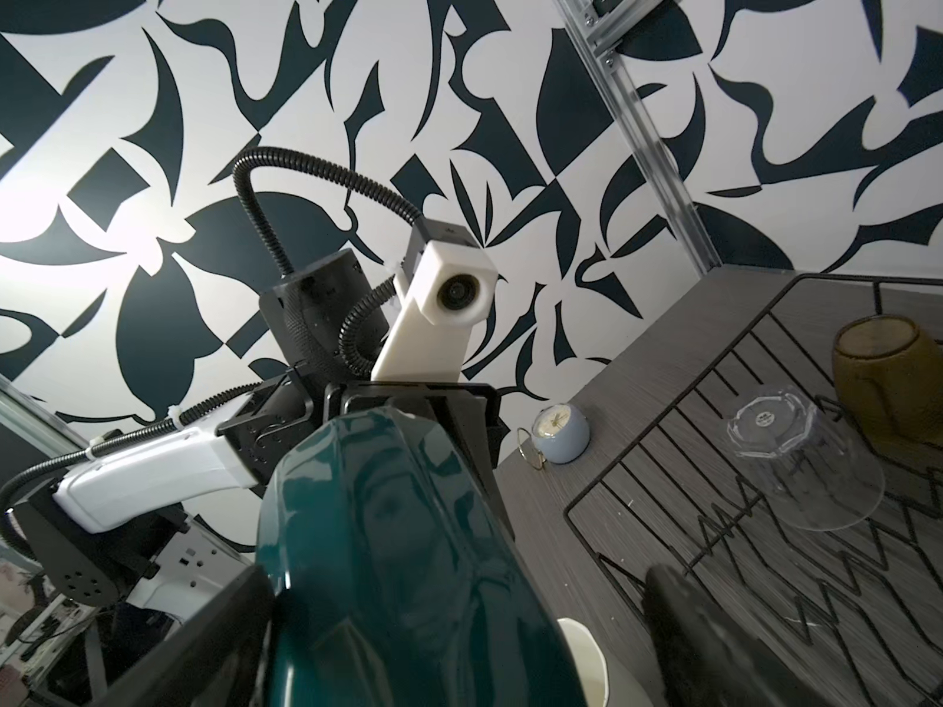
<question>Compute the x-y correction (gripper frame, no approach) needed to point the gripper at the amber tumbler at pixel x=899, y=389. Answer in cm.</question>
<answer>Right by 33.8 centimeters, then down by 6.8 centimeters.</answer>
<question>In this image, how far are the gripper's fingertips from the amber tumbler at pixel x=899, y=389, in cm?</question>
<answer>39.4 centimeters.</answer>
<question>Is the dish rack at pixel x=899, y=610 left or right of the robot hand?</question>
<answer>Right.</answer>
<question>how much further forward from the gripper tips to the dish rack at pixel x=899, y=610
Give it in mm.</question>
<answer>107 millimeters.</answer>
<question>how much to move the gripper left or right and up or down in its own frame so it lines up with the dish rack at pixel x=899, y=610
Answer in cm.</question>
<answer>Right by 31.0 centimeters, then down by 18.4 centimeters.</answer>
